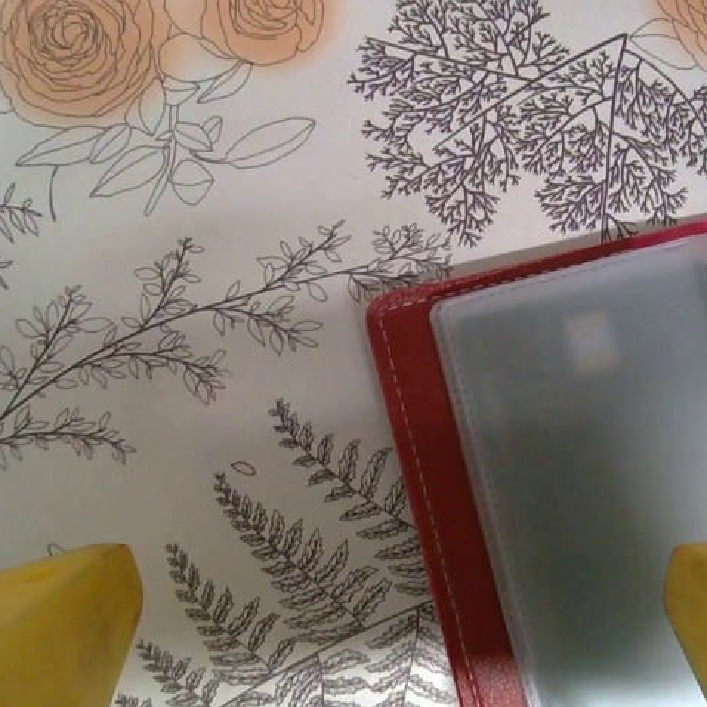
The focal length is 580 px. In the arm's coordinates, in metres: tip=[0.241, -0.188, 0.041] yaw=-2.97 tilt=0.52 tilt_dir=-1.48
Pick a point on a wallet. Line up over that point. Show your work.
Wallet: pixel (607, 406)
Going straight down, the gripper lands at: (417, 529)
Gap right in the image ≈ 0.041 m
Gap up in the image ≈ 0.025 m
Image right, in the arm's axes = (cos(yaw), sin(yaw)) = (cos(-2.97), sin(-2.97)) = (-0.985, -0.171)
Image up, in the arm's axes = (-sin(yaw), cos(yaw)) = (0.171, -0.985)
Move = gap right * image right + gap up * image up = 0.041 * (-0.985, -0.171) + 0.025 * (0.171, -0.985) = (-0.036, -0.032) m
Goal = tip + move = (0.241, -0.188) + (-0.036, -0.032) = (0.205, -0.220) m
Length of the move = sqrt((-0.036)^2 + (-0.032)^2) = 0.048 m
Already lined up (within 0.02 m)? 0.048 >= 0.02, so no
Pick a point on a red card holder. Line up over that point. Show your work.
Red card holder: pixel (403, 339)
Going straight down, the gripper lands at: (417, 529)
Gap right in the image ≈ -0.002 m
Gap up in the image ≈ 0.040 m
Image right, in the arm's axes = (cos(yaw), sin(yaw)) = (cos(-2.97), sin(-2.97)) = (-0.985, -0.171)
Image up, in the arm's axes = (-sin(yaw), cos(yaw)) = (0.171, -0.985)
Move = gap right * image right + gap up * image up = -0.002 * (-0.985, -0.171) + 0.040 * (0.171, -0.985) = (0.009, -0.039) m
Goal = tip + move = (0.241, -0.188) + (0.009, -0.039) = (0.250, -0.227) m
Length of the move = sqrt(0.009^2 + (-0.039)^2) = 0.040 m
Already lined up (within 0.02 m)? 0.040 >= 0.02, so no
